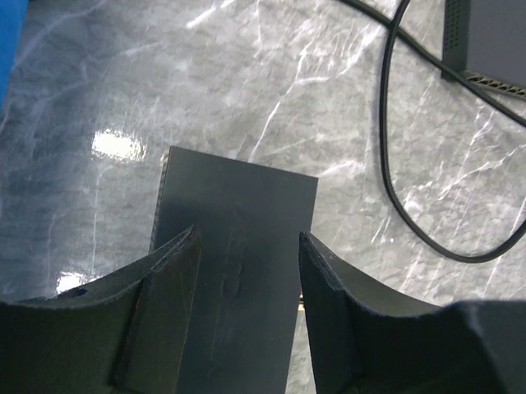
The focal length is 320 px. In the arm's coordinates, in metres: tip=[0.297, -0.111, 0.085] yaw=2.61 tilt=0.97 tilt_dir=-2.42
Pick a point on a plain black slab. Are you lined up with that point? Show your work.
Plain black slab: at (251, 209)
Spot straight below the gripper: (219, 230)
Offset right in the picture ≈ 0.020 m
Offset up in the picture ≈ 0.012 m
Picture right, in the arm's axes = (cos(yaw), sin(yaw)) = (cos(2.61), sin(2.61)) = (-0.862, 0.507)
Picture up, in the arm's axes = (-sin(yaw), cos(yaw)) = (-0.507, -0.862)
Move = offset right × picture right + offset up × picture up = 0.020 × (-0.862, 0.507) + 0.012 × (-0.507, -0.862) = (-0.023, 0.000) m
Goal = tip + move = (0.297, -0.111) + (-0.023, 0.000) = (0.274, -0.111) m
Distance to move = √((-0.023)² + 0.000²) = 0.023 m
Lined up (within 0.02 m)? 0.023 ≥ 0.02, so no
